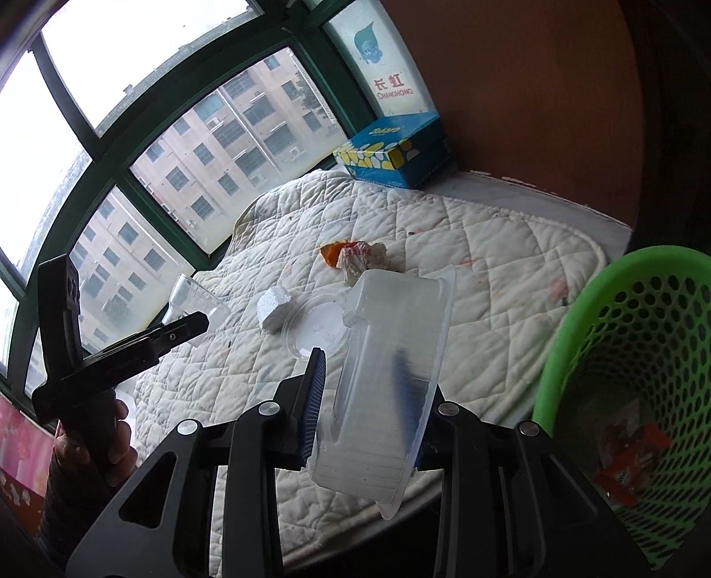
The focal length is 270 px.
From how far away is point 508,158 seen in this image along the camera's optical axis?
0.300 meters

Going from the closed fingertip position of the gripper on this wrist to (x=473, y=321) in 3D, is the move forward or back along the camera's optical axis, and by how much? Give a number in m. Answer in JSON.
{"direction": "forward", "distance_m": 0.105}

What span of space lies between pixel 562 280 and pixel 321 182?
21.15 inches

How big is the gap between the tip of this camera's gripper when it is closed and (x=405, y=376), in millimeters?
48

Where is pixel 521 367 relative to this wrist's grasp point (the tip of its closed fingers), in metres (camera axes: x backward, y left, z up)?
(-0.055, -0.129, -0.027)

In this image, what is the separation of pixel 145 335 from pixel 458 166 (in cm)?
47.0

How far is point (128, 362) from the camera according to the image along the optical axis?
124 millimetres

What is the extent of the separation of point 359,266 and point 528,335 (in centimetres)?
19.6

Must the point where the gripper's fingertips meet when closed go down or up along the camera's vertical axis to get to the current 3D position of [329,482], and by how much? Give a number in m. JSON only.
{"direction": "down", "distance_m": 0.031}

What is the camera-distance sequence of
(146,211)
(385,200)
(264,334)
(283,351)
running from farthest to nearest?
(146,211)
(385,200)
(264,334)
(283,351)

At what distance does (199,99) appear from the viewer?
49.6 cm

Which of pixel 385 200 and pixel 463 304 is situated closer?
pixel 463 304

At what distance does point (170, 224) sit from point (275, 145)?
37.4 centimetres

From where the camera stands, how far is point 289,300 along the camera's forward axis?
364 mm

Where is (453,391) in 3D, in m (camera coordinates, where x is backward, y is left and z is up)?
(-0.204, -0.078, -0.085)

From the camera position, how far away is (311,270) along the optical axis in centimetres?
42.3

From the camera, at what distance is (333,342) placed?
306 mm

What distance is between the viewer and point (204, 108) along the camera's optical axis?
531mm

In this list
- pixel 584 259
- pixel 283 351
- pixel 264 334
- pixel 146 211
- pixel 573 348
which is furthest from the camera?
pixel 146 211

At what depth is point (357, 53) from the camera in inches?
29.25

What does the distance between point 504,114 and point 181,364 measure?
68.9 cm

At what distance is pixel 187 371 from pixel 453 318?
0.476m

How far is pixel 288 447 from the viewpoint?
66 millimetres

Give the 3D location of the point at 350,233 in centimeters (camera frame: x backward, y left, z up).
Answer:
(-43.4, 1.2, 8.7)

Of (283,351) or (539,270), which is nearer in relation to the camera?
(539,270)

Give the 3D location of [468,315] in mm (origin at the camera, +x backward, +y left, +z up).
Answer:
(-241, -103, -27)

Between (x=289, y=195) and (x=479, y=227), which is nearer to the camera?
(x=479, y=227)
